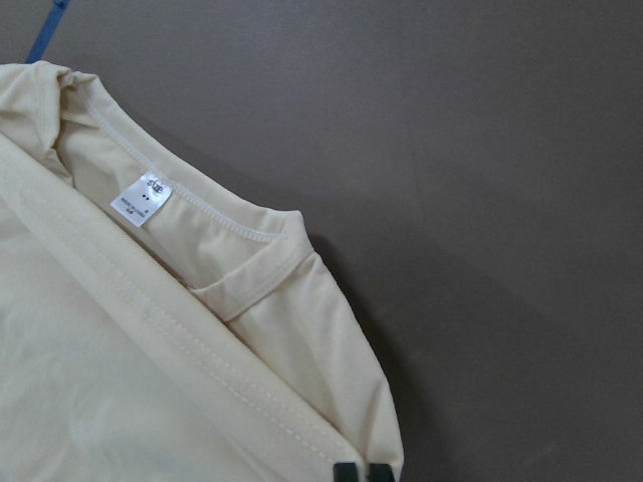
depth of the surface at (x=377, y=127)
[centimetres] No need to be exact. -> ~21 cm
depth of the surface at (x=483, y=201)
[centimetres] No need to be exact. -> ~20 cm
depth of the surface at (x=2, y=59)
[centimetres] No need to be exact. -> ~28 cm
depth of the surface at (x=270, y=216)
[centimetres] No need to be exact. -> ~22 cm
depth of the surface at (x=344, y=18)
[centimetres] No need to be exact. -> ~22 cm
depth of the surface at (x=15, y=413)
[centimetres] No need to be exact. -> ~25 cm
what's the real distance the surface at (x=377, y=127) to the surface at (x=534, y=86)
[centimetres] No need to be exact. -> ~7 cm
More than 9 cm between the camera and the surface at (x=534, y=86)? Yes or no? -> yes
